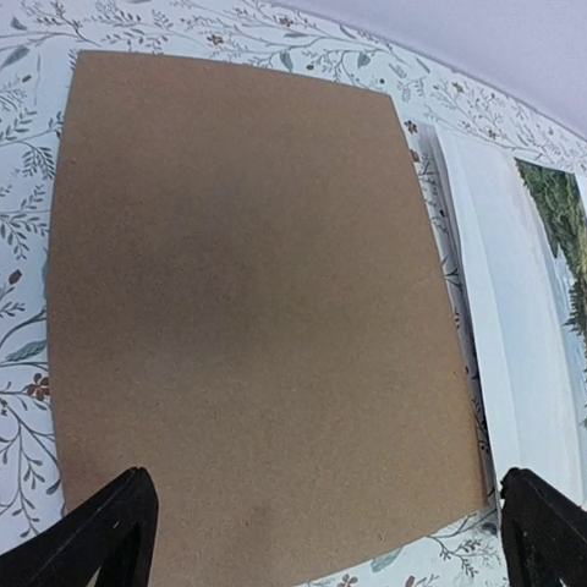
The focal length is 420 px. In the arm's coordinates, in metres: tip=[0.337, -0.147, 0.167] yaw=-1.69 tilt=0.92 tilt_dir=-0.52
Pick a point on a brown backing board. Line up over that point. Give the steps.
Brown backing board: at (252, 339)
Going straight down, the gripper lands at: (207, 463)
Offset right in the picture ≈ 0.025 m
Offset up in the picture ≈ 0.079 m
Picture right, in the arm's axes = (cos(yaw), sin(yaw)) = (cos(-1.69), sin(-1.69)) = (-0.119, -0.993)
Picture up, in the arm's axes = (-sin(yaw), cos(yaw)) = (0.993, -0.119)
Move = offset right × picture right + offset up × picture up = 0.025 × (-0.119, -0.993) + 0.079 × (0.993, -0.119) = (0.075, -0.034) m
Goal = tip + move = (0.337, -0.147) + (0.075, -0.034) = (0.412, -0.181) m
Distance to move = √(0.075² + (-0.034)²) = 0.082 m
Already lined up (within 0.02 m)? 0.082 ≥ 0.02, so no
